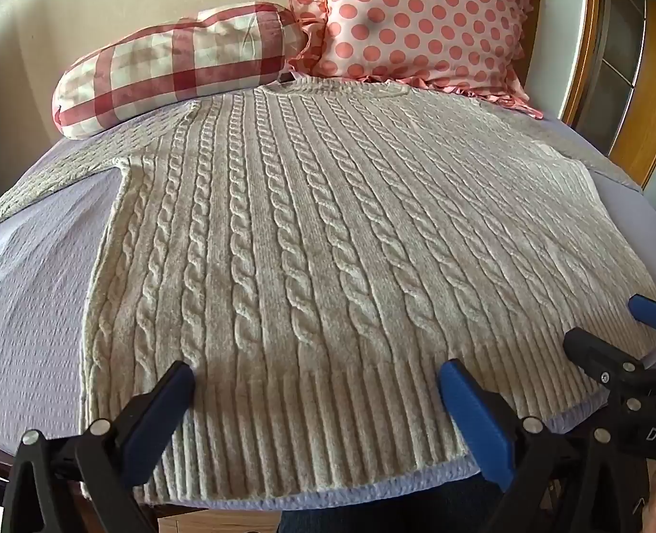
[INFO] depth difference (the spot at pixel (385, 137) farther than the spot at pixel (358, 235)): 9.4 centimetres
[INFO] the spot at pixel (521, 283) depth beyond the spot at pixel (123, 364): 4.1 centimetres
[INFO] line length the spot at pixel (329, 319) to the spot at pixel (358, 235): 5.9 centimetres
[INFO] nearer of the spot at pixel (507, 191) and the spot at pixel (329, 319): the spot at pixel (329, 319)
